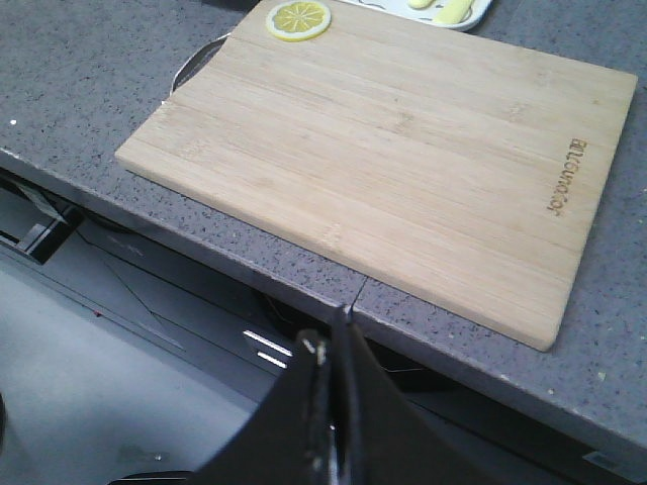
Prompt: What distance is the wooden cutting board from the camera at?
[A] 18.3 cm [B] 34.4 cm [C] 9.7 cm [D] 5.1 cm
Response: B

